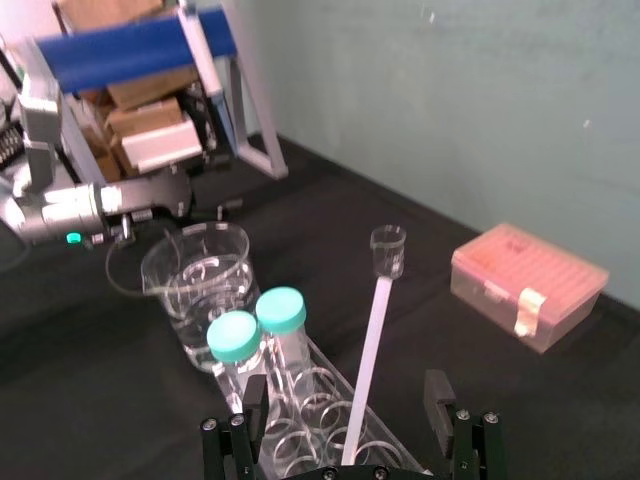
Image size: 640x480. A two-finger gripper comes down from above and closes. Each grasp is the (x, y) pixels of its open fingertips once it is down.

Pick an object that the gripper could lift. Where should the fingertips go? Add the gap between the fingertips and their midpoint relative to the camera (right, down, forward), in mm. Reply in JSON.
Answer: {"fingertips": [[363, 257], [414, 256]], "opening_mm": 60, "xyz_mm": [76, 13, 468]}

